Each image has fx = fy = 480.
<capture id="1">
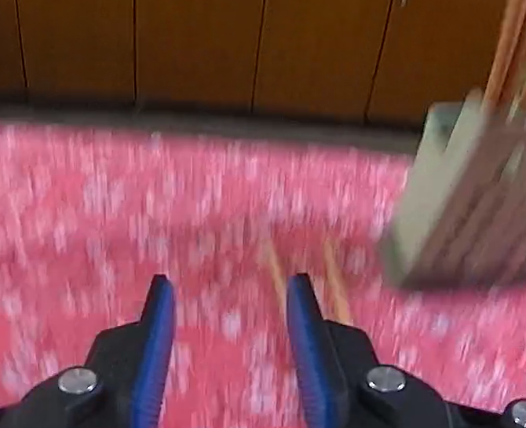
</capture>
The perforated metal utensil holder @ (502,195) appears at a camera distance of 25.3cm.
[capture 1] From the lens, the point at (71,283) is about 27.7cm away.
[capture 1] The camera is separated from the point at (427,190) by 27.4cm.
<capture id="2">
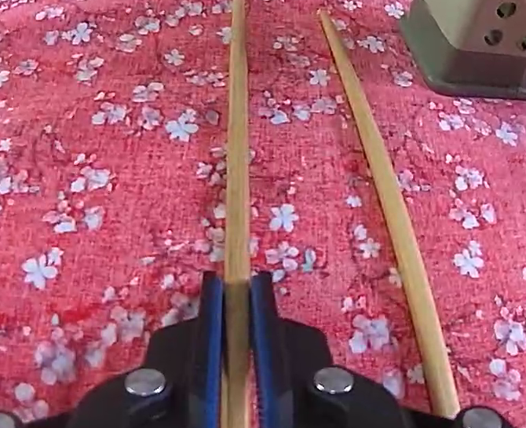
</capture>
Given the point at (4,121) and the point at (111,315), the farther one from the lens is the point at (4,121).
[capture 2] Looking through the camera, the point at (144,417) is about 7.4cm away.
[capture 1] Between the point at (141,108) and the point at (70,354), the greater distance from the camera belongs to the point at (141,108).
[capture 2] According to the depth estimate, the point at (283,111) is 17.5cm from the camera.
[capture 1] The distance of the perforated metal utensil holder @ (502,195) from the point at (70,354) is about 25.6cm.
